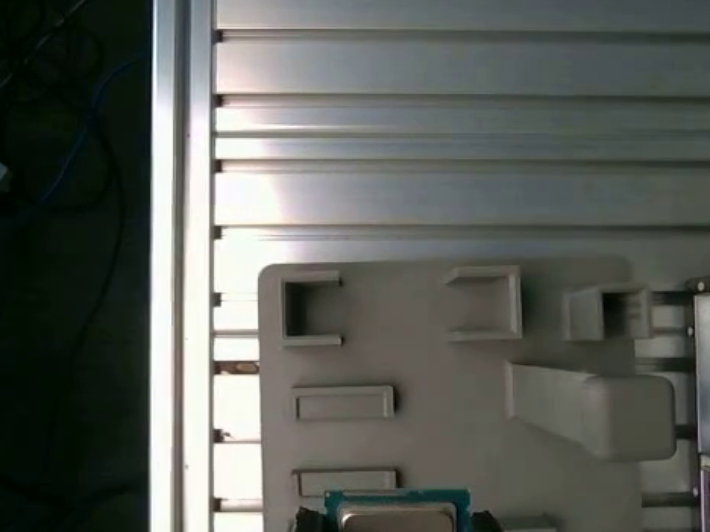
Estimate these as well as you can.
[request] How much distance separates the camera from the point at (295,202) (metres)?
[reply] The depth is 0.359 metres.
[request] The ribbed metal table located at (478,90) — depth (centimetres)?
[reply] 36.7 centimetres from the camera.
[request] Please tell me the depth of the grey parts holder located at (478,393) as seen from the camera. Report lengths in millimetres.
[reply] I'd estimate 339 millimetres.
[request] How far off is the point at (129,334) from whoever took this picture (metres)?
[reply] 1.164 metres or so.
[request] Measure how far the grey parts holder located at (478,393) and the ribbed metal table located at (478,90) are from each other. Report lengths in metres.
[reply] Best guess: 0.179 metres.
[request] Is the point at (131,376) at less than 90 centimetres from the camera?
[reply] No
